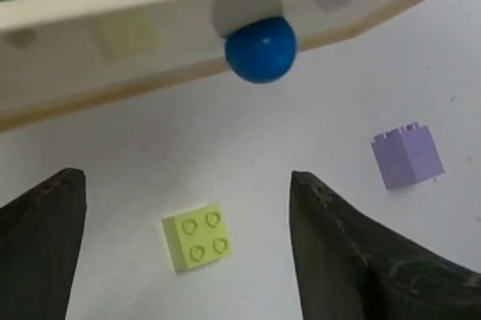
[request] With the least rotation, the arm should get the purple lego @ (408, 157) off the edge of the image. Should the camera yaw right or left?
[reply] Left.
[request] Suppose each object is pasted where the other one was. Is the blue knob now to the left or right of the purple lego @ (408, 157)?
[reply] Right.
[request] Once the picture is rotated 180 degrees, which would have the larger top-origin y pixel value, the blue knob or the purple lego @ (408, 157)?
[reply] The blue knob.
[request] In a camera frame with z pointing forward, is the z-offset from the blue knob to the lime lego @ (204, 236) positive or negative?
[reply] Positive.
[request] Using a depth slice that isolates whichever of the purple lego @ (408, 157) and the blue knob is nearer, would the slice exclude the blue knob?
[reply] No.
